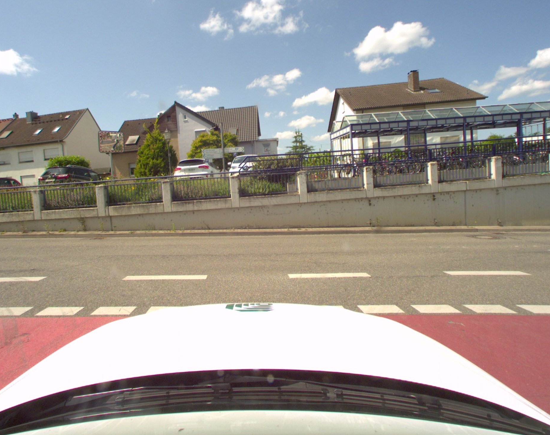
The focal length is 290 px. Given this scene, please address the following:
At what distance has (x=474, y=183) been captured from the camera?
11.9 m

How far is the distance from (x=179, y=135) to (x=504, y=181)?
27033 millimetres

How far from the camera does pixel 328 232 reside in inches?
431

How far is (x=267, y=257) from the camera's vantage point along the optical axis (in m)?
6.92

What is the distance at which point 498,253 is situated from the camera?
25.8ft

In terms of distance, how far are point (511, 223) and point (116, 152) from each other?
53.0ft

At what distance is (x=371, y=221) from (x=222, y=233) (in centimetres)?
574

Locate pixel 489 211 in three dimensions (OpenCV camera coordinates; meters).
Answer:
(8.30, -0.28, 12.31)

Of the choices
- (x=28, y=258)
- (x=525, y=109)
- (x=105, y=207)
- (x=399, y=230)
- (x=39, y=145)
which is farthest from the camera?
(x=39, y=145)

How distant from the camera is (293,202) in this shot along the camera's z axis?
1107 centimetres

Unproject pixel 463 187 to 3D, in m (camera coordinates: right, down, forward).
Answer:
(7.15, -1.18, 11.90)

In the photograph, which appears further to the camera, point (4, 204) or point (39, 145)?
point (39, 145)

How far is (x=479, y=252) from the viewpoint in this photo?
8.03m

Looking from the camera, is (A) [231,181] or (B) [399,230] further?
(B) [399,230]

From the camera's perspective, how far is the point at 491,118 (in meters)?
14.6

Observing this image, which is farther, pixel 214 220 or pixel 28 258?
pixel 214 220

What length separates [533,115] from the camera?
14.8m

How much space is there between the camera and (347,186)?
11.6m

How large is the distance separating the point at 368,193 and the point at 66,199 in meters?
11.8

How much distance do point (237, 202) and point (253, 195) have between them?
72 centimetres

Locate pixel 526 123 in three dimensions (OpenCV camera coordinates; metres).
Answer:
(14.02, -5.30, 17.53)

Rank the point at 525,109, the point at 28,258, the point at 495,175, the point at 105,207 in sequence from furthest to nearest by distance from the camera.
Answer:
the point at 525,109
the point at 495,175
the point at 105,207
the point at 28,258

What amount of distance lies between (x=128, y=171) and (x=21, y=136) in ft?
55.0
